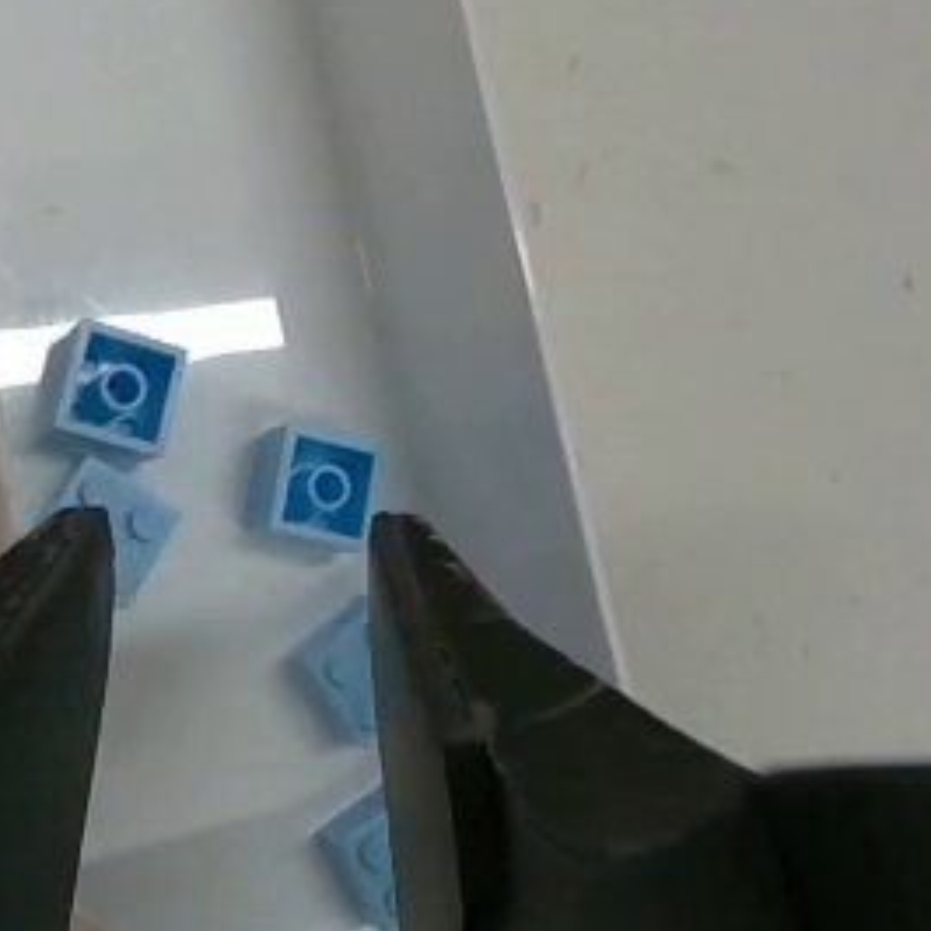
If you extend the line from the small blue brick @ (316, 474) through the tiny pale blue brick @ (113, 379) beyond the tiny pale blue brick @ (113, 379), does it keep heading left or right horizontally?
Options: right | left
left
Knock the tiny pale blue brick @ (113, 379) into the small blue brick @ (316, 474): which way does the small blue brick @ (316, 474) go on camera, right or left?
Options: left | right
right
